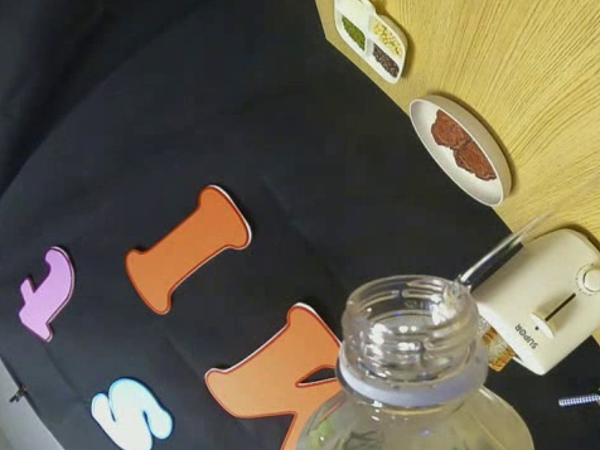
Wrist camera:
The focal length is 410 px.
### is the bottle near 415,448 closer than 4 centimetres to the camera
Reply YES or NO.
NO.

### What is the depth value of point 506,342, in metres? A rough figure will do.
0.35 metres.

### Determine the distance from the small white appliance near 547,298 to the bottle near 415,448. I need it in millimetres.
325 millimetres.

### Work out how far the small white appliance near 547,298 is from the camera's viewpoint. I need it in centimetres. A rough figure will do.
33 centimetres.

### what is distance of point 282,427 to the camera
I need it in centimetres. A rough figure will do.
67 centimetres.

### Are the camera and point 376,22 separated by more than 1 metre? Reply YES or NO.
NO.

